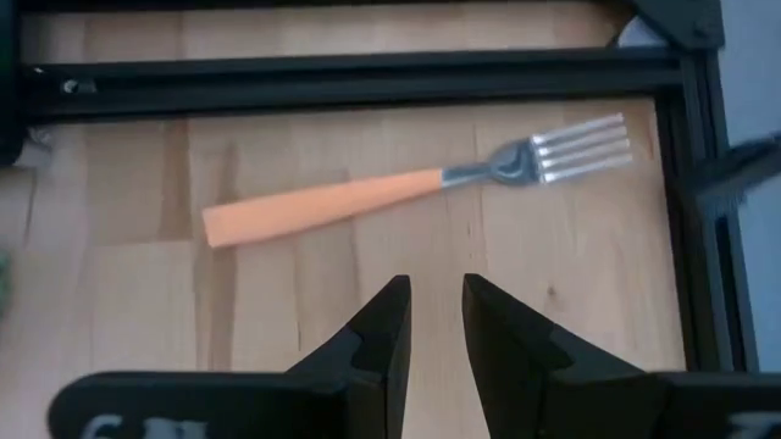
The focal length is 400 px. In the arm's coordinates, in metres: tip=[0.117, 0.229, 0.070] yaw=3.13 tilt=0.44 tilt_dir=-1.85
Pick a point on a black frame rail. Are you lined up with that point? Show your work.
Black frame rail: at (55, 93)
Spot straight below the gripper: (394, 274)
Gap right in the image ≈ -0.156 m
Gap up in the image ≈ 0.082 m
Image right, in the arm's axes = (cos(yaw), sin(yaw)) = (cos(3.13), sin(3.13)) = (-1.000, 0.012)
Image up, in the arm's axes = (-sin(yaw), cos(yaw)) = (-0.012, -1.000)
Move = gap right × image right + gap up × image up = -0.156 × (-1.000, 0.012) + 0.082 × (-0.012, -1.000) = (0.155, -0.084) m
Target = tip + move = (0.117, 0.229) + (0.155, -0.084) = (0.272, 0.145) m
Length of the move = √(0.155² + (-0.084)²) = 0.176 m
Lined up (within 0.02 m)? 0.176 ≥ 0.02, so no
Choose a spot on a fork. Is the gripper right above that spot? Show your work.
Fork: at (559, 154)
Spot straight below the gripper: (394, 274)
Gap right in the image ≈ 0.084 m
Gap up in the image ≈ 0.060 m
Image right, in the arm's axes = (cos(yaw), sin(yaw)) = (cos(3.13), sin(3.13)) = (-1.000, 0.012)
Image up, in the arm's axes = (-sin(yaw), cos(yaw)) = (-0.012, -1.000)
Move = gap right × image right + gap up × image up = 0.084 × (-1.000, 0.012) + 0.060 × (-0.012, -1.000) = (-0.085, -0.059) m
Target = tip + move = (0.117, 0.229) + (-0.085, -0.059) = (0.032, 0.170) m
Length of the move = √((-0.085)² + (-0.059)²) = 0.103 m
Lined up (within 0.02 m)? 0.103 ≥ 0.02, so no
